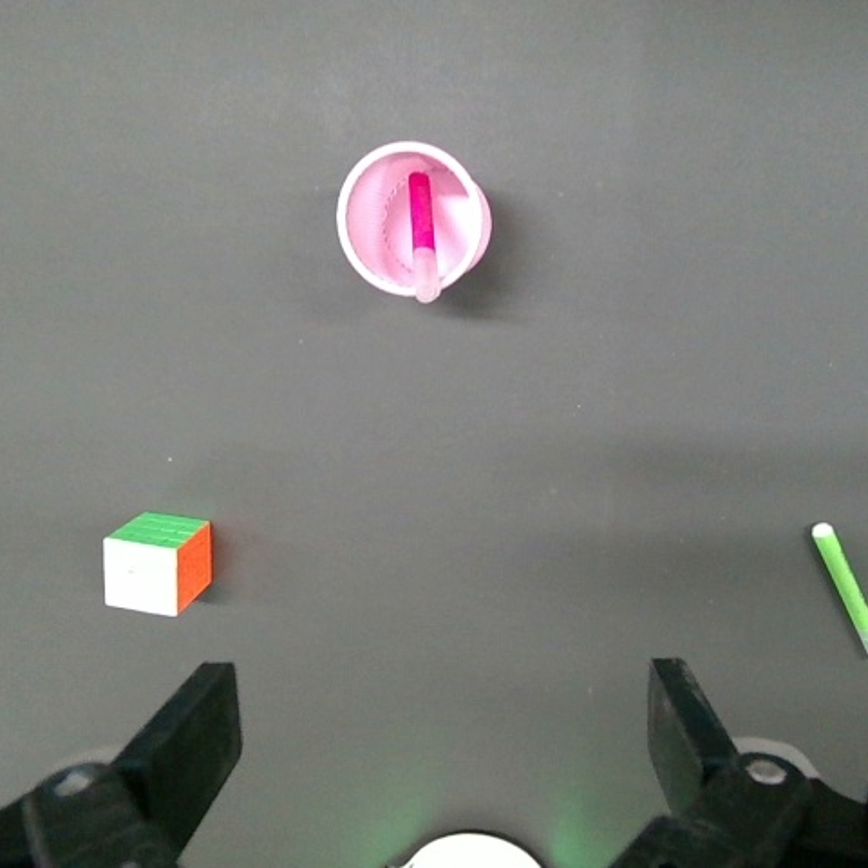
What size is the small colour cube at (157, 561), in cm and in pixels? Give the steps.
Actual span ≈ 8.4 cm
Endpoints: (157, 514), (157, 613)
Apparent span = 613 - 514 = 99 px
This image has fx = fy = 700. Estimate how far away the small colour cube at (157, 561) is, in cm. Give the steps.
Depth = focal length * actual span / apparent span = 700 * 8.4 / 99 = 59.4 cm
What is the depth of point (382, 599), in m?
0.608
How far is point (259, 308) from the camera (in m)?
0.550
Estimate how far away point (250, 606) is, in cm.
62.3
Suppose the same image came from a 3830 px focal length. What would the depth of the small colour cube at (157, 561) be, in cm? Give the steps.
Depth = focal length * actual span / apparent span = 3830 * 8.4 / 99 = 325.0 cm
